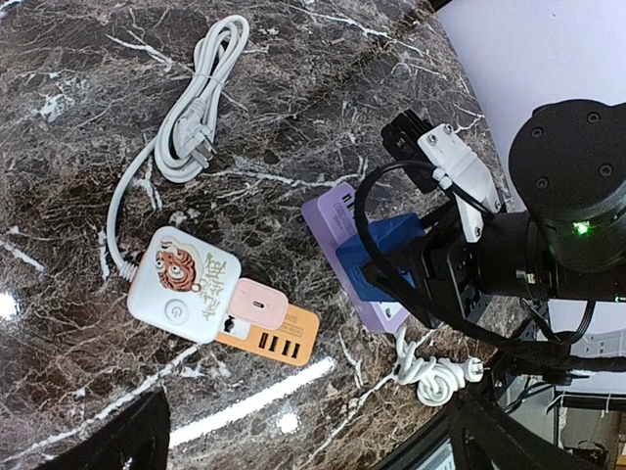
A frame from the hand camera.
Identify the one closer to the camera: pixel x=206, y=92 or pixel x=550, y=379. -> pixel x=206, y=92
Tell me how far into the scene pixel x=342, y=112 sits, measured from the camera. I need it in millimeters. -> 384 millimeters
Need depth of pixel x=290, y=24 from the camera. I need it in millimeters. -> 369 millimeters
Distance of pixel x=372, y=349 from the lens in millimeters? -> 351 millimeters
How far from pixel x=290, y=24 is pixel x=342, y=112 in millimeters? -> 136 millimeters
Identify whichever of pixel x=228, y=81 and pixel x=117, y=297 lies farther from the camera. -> pixel x=228, y=81
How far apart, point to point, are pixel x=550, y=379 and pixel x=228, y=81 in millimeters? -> 621 millimeters
